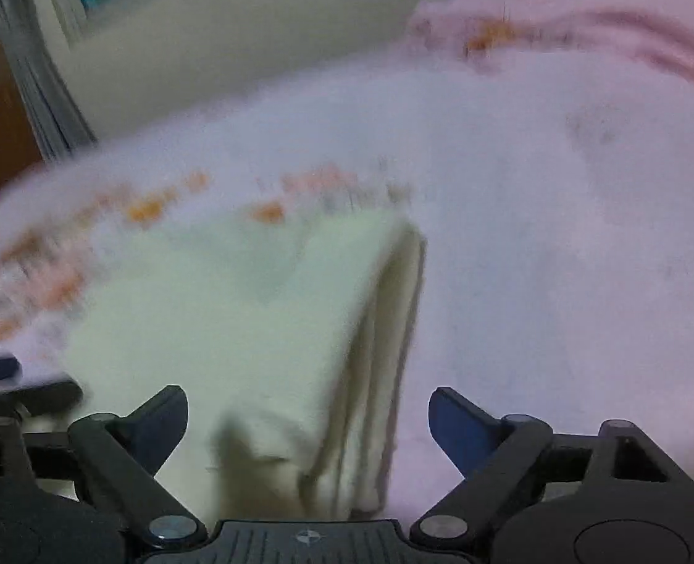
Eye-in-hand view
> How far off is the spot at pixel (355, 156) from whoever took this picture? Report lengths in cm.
Its depth is about 36.2 centimetres.
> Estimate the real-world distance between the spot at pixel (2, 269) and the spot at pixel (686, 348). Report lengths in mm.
~635 millimetres
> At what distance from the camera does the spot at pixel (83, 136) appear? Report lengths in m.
Around 1.606 metres.
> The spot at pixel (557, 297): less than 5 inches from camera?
no
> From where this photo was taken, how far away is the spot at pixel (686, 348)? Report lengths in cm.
Looks like 13.6 centimetres.
